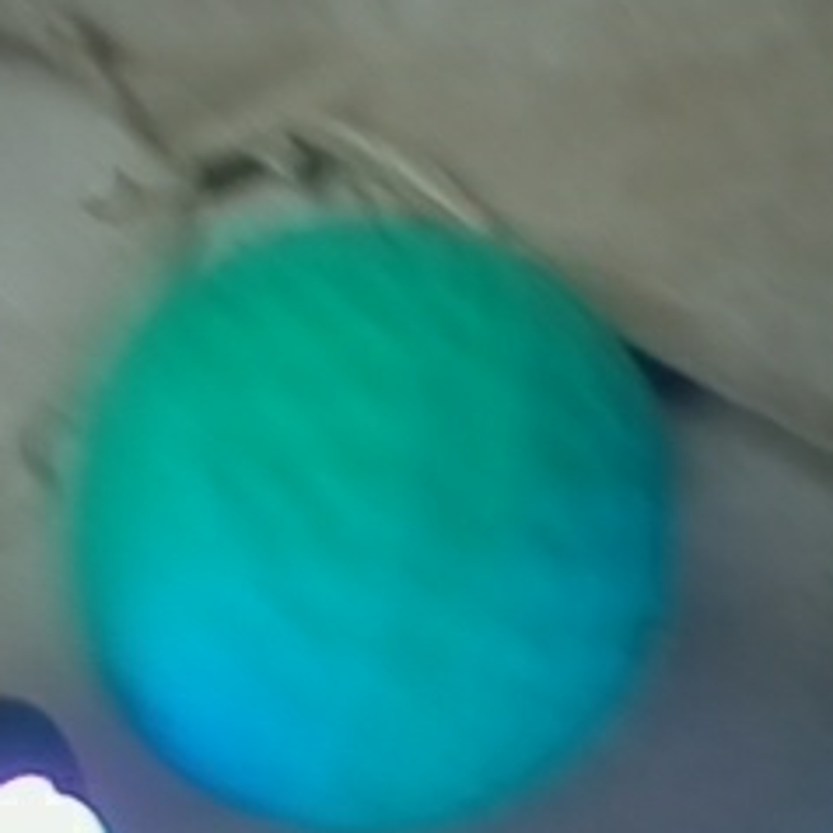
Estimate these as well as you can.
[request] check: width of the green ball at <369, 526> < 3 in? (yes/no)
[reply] Yes
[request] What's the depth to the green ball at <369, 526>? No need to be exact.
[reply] 6 cm
